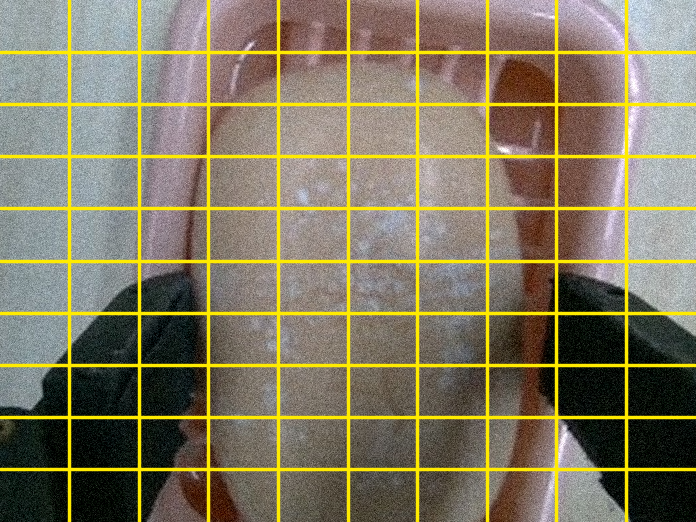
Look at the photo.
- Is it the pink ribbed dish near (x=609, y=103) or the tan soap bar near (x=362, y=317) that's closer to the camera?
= tan soap bar
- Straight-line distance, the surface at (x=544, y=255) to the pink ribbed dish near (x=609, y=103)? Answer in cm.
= 2.9
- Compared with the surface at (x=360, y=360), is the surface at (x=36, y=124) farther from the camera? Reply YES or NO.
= YES
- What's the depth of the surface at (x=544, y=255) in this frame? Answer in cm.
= 11.4
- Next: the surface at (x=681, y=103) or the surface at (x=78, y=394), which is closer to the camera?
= surface at (x=78, y=394)
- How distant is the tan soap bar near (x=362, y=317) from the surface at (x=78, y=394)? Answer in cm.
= 3.7
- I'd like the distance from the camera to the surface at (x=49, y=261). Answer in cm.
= 13.0
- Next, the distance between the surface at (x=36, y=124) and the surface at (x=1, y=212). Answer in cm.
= 2.2
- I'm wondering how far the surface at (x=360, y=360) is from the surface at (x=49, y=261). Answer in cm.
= 8.7
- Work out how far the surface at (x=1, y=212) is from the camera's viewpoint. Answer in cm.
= 12.8
